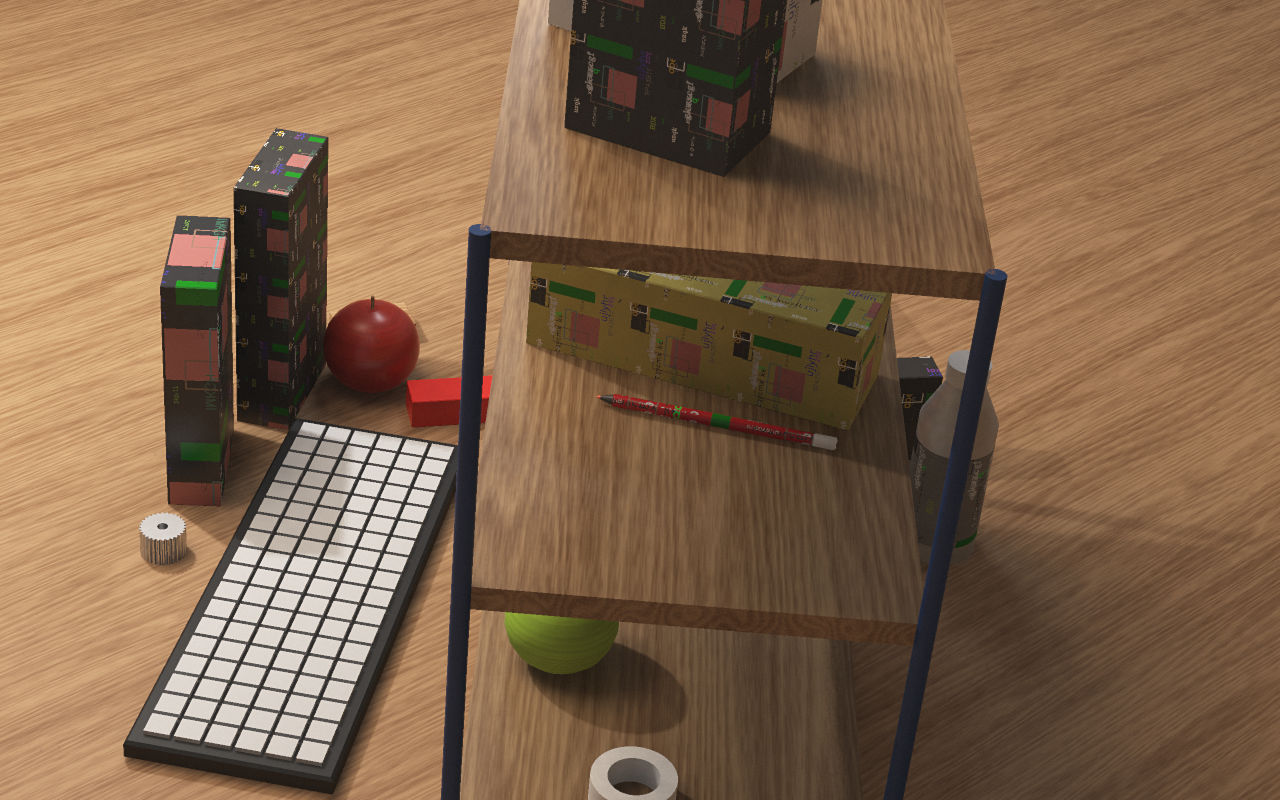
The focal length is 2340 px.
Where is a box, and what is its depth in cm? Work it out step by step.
Position in the image: (280, 277)
Edge pixels: (280, 129), (280, 428)
Apparent size = 428 − 129 = 299 px
Real size ≈ 21.7 cm
Depth = focal length × real size / apparent size = 2340 × 21.7 / 299 = 169.8 cm
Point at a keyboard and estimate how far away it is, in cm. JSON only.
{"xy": [301, 610], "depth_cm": 151.4}
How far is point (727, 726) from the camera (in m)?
1.46
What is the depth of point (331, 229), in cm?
195.2
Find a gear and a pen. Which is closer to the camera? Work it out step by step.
Gear: at (163, 539), depth ≈ 155.6 cm
Pen: at (720, 421), depth ≈ 134.8 cm
Comparison: 134.8 < 155.6
Answer: pen
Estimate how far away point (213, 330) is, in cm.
154.4
